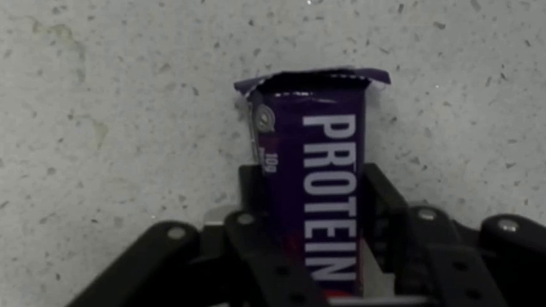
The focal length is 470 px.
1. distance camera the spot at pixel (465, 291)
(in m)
Looks like 0.094 metres.
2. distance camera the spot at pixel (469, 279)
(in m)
Looks like 0.097 metres.
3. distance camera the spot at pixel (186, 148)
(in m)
Looks like 0.169 metres.
